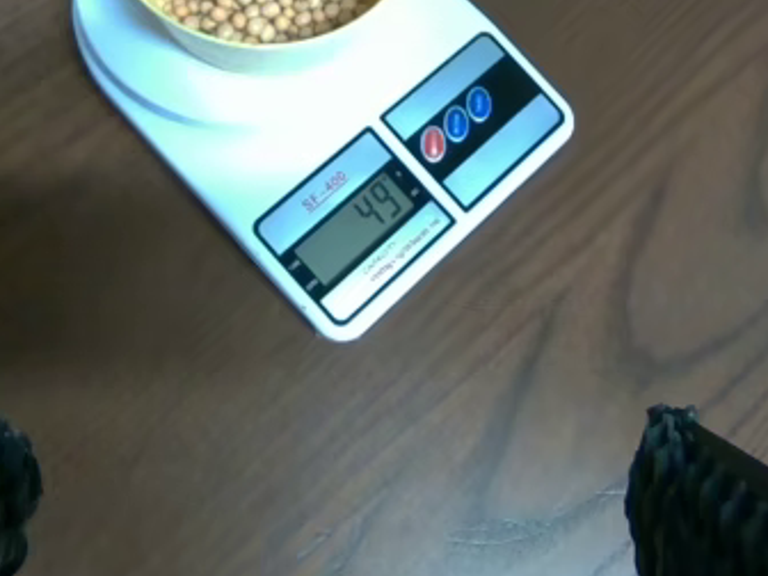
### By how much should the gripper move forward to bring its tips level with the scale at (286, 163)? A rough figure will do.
~22 cm

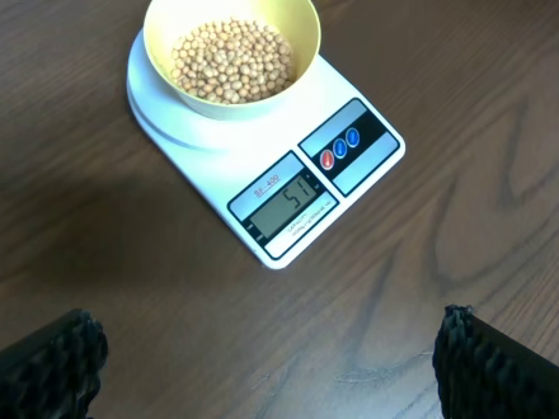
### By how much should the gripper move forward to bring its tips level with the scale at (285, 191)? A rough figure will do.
~21 cm

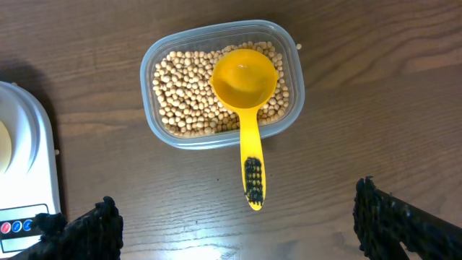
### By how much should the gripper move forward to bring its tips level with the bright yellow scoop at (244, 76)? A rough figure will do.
~18 cm

